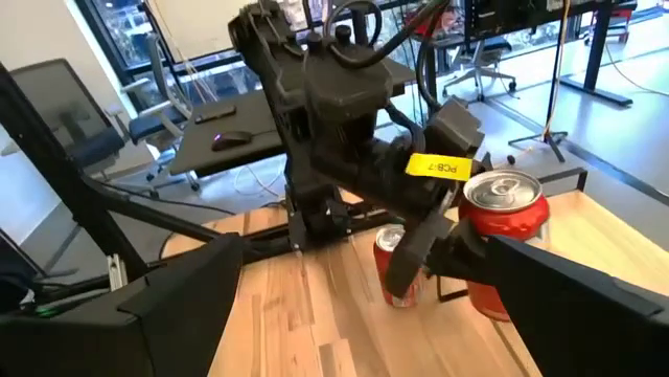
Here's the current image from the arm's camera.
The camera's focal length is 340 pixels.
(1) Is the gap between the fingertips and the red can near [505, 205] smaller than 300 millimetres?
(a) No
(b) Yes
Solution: (b)
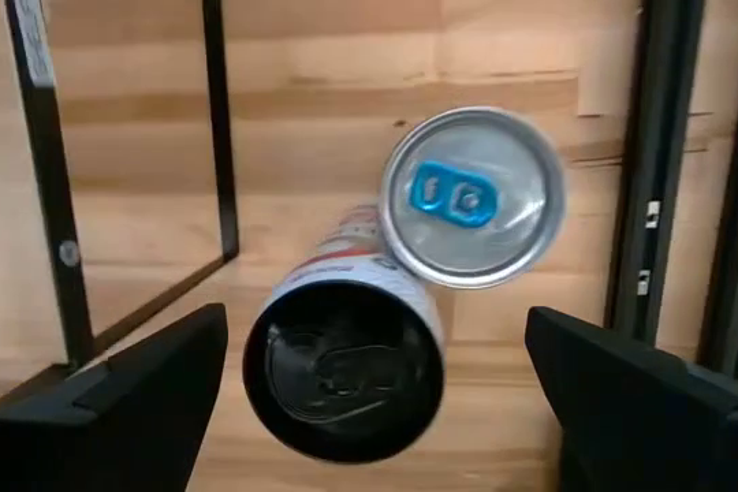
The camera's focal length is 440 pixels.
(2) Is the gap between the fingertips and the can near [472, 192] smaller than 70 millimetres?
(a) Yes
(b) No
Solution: (a)
